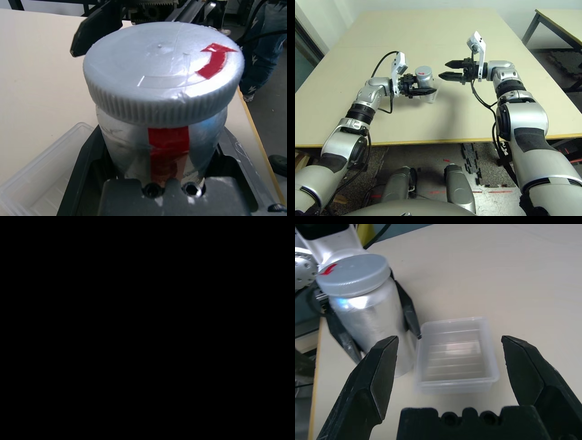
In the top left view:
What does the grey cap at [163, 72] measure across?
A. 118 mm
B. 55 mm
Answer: B. 55 mm
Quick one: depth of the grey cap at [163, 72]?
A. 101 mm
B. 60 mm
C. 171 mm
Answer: B. 60 mm
